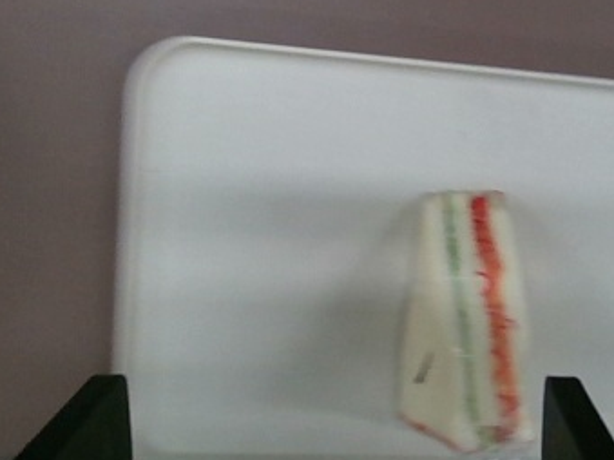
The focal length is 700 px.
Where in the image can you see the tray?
[247,189]

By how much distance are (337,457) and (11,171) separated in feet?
0.837

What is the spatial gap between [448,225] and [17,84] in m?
0.252

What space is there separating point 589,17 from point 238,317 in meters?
0.276

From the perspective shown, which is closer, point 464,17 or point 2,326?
point 464,17

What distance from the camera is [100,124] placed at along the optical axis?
403 mm

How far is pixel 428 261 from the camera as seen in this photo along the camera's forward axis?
0.413 meters

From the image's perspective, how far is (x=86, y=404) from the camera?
0.468ft

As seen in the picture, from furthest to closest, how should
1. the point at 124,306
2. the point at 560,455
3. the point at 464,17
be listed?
the point at 124,306 > the point at 464,17 > the point at 560,455

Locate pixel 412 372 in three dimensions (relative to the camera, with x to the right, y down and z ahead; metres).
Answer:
(0.063, 0.084, 0.424)

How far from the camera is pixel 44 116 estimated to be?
40.1 cm

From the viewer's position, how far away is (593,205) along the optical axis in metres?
0.419

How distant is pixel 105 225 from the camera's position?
16.38 inches

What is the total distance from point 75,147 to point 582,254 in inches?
12.08

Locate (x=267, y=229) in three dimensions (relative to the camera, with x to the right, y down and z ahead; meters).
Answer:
(-0.022, -0.001, 0.417)

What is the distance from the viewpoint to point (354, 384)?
441 mm

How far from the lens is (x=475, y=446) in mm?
346

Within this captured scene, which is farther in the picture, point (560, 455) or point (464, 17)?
point (464, 17)
